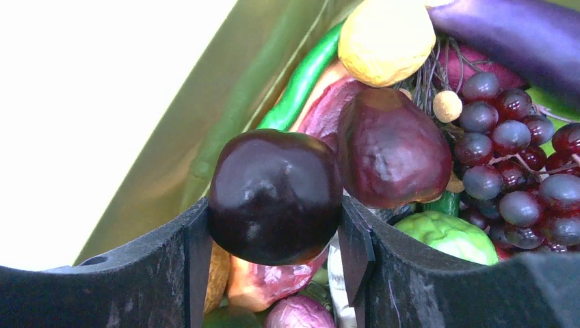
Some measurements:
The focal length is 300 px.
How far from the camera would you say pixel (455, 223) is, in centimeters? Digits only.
19.4
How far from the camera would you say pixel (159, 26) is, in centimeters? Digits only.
30.3
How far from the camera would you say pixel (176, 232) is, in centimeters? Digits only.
9.5
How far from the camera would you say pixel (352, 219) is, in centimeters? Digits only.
11.5
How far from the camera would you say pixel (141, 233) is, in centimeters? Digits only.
18.2
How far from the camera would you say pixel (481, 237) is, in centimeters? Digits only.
18.5
